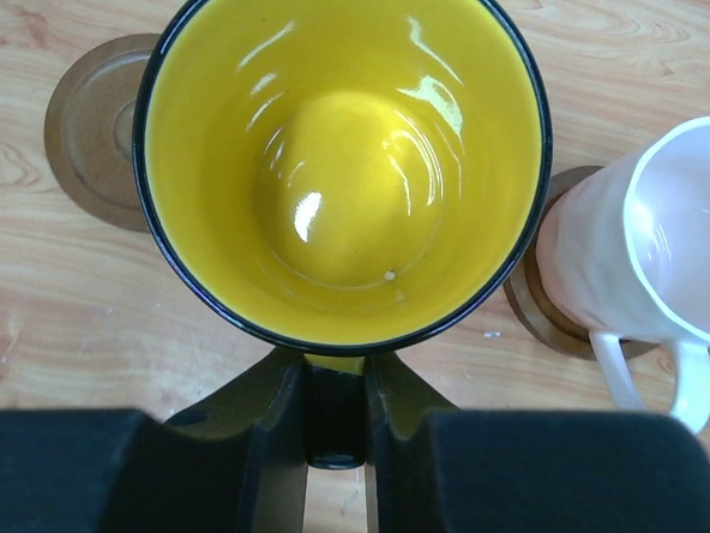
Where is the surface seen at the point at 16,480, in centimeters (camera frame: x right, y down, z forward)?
(-2.2, 1.4, 3.1)

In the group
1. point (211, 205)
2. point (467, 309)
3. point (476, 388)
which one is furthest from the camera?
point (476, 388)

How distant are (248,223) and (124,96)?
167 millimetres

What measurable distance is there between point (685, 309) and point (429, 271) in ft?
0.540

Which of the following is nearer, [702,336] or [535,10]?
[702,336]

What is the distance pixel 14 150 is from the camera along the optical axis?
0.257 meters

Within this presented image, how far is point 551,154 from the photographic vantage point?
0.333 feet

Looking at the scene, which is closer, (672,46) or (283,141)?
(283,141)

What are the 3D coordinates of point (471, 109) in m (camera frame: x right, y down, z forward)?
(0.031, -0.041, 0.123)

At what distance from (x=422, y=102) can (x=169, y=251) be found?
0.267ft

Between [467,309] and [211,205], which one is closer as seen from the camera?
[467,309]

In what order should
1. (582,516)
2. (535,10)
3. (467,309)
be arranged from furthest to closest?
(535,10) > (467,309) > (582,516)

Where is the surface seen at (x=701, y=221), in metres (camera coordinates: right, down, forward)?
(0.171, -0.022, 0.227)

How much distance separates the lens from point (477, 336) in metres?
0.259

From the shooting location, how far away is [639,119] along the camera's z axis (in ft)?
0.914

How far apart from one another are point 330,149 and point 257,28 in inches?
1.68

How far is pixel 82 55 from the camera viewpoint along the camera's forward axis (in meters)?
0.265

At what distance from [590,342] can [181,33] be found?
0.229 m

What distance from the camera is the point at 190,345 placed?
0.250 meters

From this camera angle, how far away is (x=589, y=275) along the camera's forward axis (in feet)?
0.642

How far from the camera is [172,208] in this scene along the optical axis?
0.110 m

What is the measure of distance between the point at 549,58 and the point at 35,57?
0.980ft

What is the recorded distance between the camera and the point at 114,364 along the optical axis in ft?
0.810
